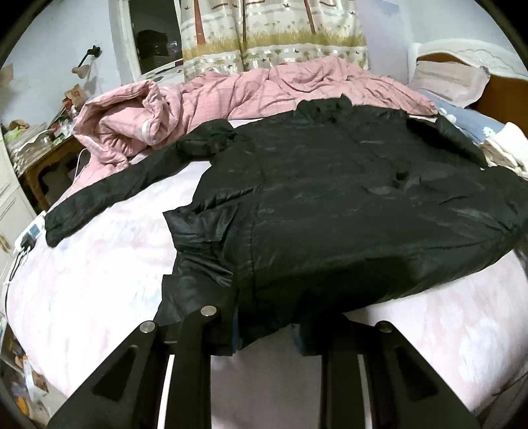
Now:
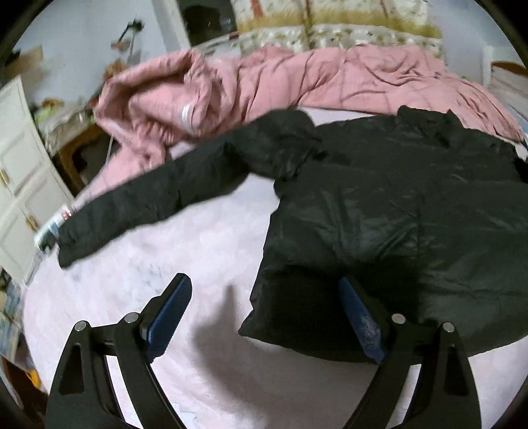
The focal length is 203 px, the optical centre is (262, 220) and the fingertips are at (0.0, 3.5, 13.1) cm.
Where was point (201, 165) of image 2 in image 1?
[158, 159]
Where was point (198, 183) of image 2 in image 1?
[158, 169]
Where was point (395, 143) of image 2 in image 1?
[291, 128]
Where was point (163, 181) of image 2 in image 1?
[129, 175]
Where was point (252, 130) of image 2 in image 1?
[191, 136]
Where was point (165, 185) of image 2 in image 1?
[132, 177]
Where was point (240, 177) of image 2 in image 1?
[184, 164]
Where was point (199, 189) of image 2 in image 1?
[159, 172]
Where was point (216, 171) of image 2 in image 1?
[168, 160]
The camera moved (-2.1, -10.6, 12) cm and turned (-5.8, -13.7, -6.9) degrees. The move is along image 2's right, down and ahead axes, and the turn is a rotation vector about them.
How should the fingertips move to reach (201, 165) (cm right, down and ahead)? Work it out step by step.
In image 1: (158, 159)
Lens distortion: too large to triangulate
Depth ≈ 25.6 cm
Right of the camera ≈ -8.2 cm
Down from the camera ≈ -7.3 cm
From the fingertips = (right, down, depth) − fingertips = (-8.2, -7.3, 25.6) − (0.0, 3.5, 13.1) = (-8.2, -10.8, 12.5) cm
Would closing now pinch that exact spot? no
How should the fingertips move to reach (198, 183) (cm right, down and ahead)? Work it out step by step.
In image 1: (158, 169)
Lens distortion: too large to triangulate
Depth ≈ 25.1 cm
Right of the camera ≈ -8.4 cm
Down from the camera ≈ -4.8 cm
From the fingertips = (right, down, depth) − fingertips = (-8.4, -4.8, 25.1) − (0.0, 3.5, 13.1) = (-8.4, -8.3, 12.0) cm
Would closing now pinch that exact spot? no
